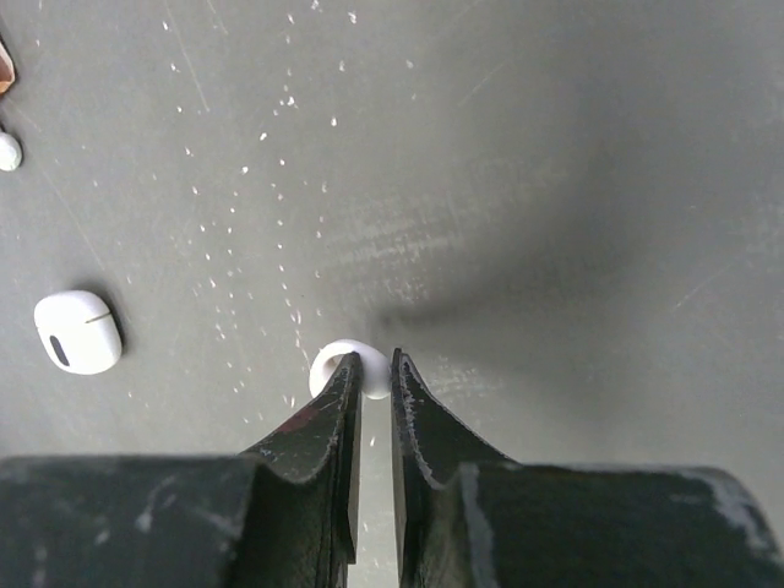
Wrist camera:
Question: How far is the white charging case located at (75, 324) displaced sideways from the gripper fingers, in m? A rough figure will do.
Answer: 0.16 meters to the left

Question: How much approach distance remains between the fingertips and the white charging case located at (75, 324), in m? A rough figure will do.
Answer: approx. 0.06 meters

